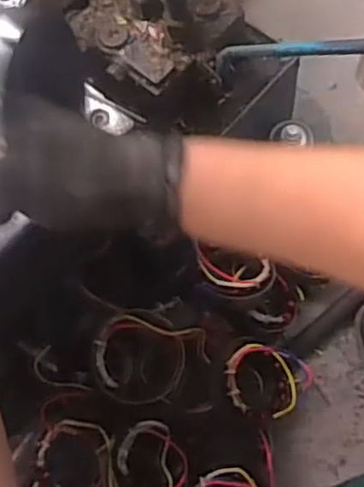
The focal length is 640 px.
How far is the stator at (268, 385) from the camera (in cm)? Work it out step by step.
Opposite edges: (226, 381), (312, 381)
Physical size ≈ 12.0 cm
Size in the image = 312 - 226 = 86 px
Depth = focal length · physical size / size in the image = 640 · 12.0 / 86 = 89.3 cm
